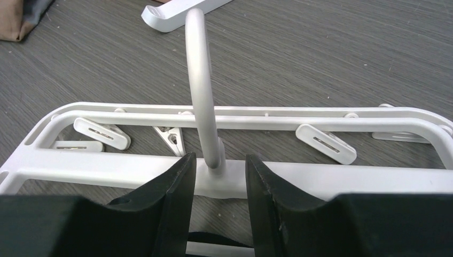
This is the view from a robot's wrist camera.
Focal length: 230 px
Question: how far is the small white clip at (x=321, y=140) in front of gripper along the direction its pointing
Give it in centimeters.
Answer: 3.2 centimetres

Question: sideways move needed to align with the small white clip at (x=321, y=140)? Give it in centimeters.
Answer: right: 8.3 centimetres

